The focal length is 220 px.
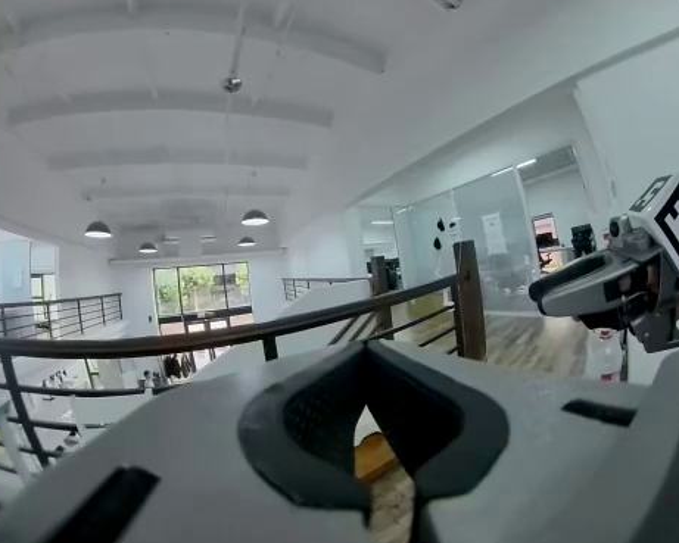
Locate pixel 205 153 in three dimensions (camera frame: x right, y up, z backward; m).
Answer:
(-2.870, 2.343, -3.907)

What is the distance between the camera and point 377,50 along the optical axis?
6.308ft

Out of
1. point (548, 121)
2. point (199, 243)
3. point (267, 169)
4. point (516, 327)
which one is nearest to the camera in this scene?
point (548, 121)

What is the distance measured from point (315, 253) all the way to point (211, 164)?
9.972 ft

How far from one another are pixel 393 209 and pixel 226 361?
4.366m

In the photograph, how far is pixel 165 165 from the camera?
12.514 ft

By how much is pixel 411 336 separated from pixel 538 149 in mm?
3570

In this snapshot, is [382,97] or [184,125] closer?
[382,97]

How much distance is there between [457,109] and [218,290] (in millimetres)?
7559

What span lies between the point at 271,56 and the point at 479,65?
96.02 inches

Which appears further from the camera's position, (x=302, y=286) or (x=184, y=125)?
(x=302, y=286)

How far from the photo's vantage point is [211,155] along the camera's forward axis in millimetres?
3963

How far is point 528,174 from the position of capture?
4.754m

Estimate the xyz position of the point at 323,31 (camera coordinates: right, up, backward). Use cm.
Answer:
(-25.5, 263.5, -162.3)

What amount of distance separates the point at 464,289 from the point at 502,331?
5.508ft

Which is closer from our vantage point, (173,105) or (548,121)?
(548,121)

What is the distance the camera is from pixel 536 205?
5.128 metres

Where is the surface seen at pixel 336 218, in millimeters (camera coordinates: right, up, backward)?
(-64, 1004, -4146)

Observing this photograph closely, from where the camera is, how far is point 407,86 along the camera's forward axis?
6.220ft

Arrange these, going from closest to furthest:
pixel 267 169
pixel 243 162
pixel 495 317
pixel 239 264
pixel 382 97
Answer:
pixel 382 97
pixel 495 317
pixel 243 162
pixel 267 169
pixel 239 264

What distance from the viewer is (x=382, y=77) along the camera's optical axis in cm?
219.1

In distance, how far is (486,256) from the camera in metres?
3.475

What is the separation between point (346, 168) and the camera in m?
3.269
